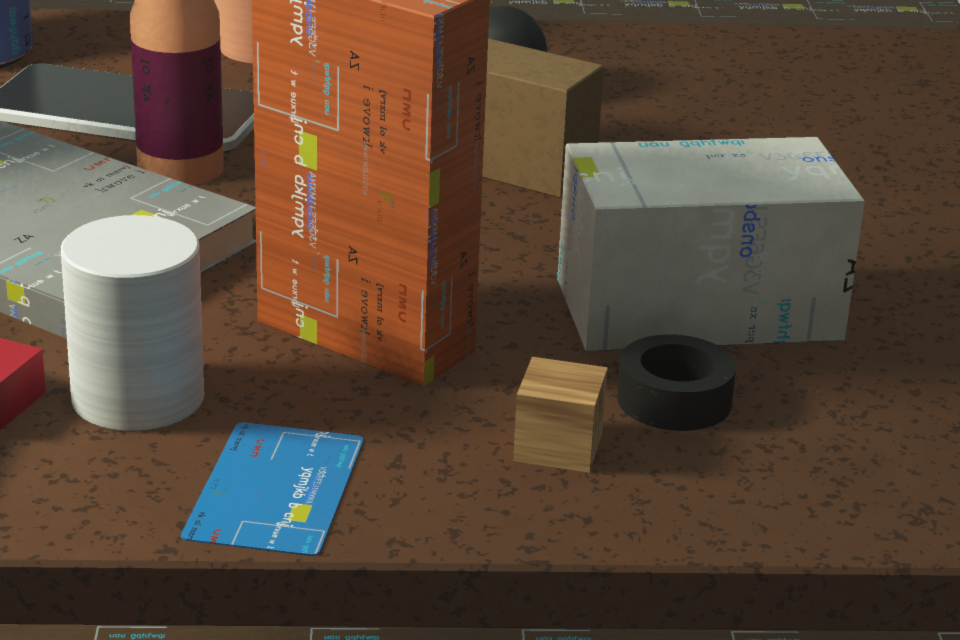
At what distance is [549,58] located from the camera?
3.436 feet

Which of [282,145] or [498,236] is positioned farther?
[498,236]

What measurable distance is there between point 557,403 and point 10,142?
377 millimetres

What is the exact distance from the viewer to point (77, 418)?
83.1 centimetres

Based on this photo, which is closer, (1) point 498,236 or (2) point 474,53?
(2) point 474,53

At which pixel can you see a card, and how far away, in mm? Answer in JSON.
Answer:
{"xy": [274, 489], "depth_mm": 789}

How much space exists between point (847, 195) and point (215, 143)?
0.338 metres

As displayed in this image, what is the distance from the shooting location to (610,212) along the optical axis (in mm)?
864

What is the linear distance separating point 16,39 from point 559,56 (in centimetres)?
33.2

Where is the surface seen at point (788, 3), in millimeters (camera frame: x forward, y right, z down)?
(3225, 498, -511)

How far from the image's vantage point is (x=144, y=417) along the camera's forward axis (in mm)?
821

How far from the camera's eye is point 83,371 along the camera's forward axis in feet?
2.681

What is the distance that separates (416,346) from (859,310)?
0.223 m

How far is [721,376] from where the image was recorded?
0.844 meters

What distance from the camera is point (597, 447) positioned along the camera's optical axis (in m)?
0.826

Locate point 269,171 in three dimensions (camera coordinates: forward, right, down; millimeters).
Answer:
(868, -91, -64)

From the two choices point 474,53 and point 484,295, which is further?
point 484,295

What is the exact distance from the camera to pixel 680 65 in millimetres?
1211
